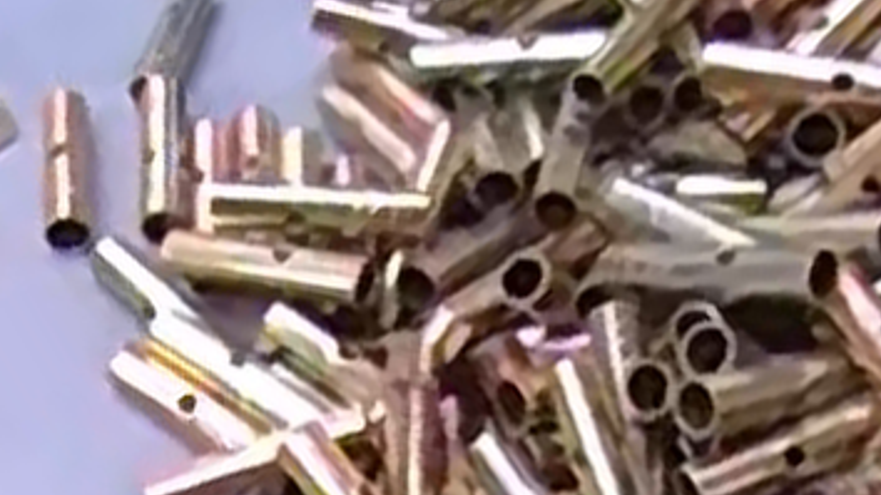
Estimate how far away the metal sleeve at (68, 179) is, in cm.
41.4
